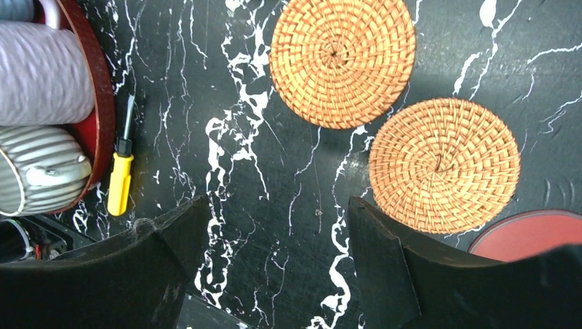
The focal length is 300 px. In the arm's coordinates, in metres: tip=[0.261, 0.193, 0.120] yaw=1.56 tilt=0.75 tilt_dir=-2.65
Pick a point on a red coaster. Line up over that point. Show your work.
Red coaster: at (532, 232)
Going straight down, the gripper lands at: (332, 161)
Gap right in the picture ≈ 0.141 m
Gap up in the picture ≈ -0.038 m
Picture right, in the arm's axes = (cos(yaw), sin(yaw)) = (cos(1.56), sin(1.56)) = (0.011, 1.000)
Picture up, in the arm's axes = (-sin(yaw), cos(yaw)) = (-1.000, 0.011)
Move = gap right * picture right + gap up * picture up = 0.141 * (0.011, 1.000) + (-0.038) * (-1.000, 0.011) = (0.040, 0.141) m
Target = tip + move = (0.261, 0.193) + (0.040, 0.141) = (0.301, 0.334) m
Distance to move = sqrt(0.040^2 + 0.141^2) = 0.147 m
Already lined up (within 0.02 m)? 0.147 >= 0.02, so no
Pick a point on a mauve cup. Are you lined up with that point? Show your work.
Mauve cup: at (47, 97)
Going straight down, the gripper lands at: (332, 161)
Gap right in the picture ≈ -0.258 m
Gap up in the picture ≈ 0.051 m
Picture right, in the arm's axes = (cos(yaw), sin(yaw)) = (cos(1.56), sin(1.56)) = (0.011, 1.000)
Picture up, in the arm's axes = (-sin(yaw), cos(yaw)) = (-1.000, 0.011)
Move = gap right * picture right + gap up * picture up = -0.258 * (0.011, 1.000) + 0.051 * (-1.000, 0.011) = (-0.054, -0.257) m
Target = tip + move = (0.261, 0.193) + (-0.054, -0.257) = (0.207, -0.064) m
Distance to move = sqrt((-0.054)^2 + (-0.257)^2) = 0.263 m
Lined up (within 0.02 m)? 0.263 >= 0.02, so no
